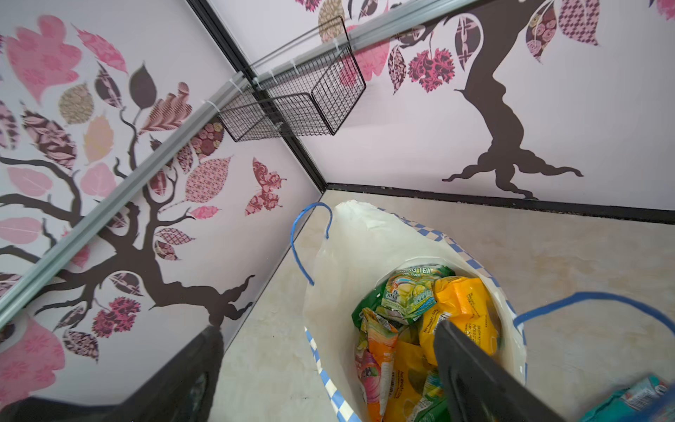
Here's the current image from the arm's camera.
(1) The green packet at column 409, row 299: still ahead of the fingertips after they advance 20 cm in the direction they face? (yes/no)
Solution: Yes
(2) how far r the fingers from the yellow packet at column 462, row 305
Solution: 35.2 cm
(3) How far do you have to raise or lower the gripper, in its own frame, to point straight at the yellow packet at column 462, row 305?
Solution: Down by 20.6 cm
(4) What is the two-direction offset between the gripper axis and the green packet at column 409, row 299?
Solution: Right by 14.9 cm; down by 26.5 cm
